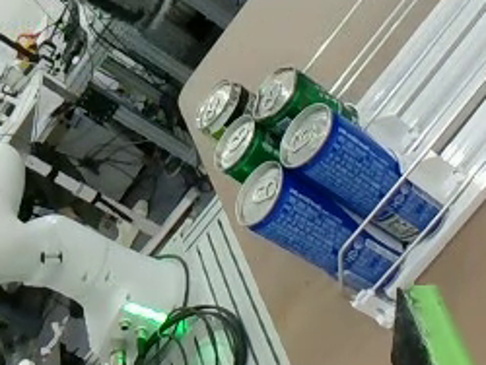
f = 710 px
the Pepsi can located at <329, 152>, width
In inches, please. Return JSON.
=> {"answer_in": 1.9}
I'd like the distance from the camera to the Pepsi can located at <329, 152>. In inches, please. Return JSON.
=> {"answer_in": 18.5}
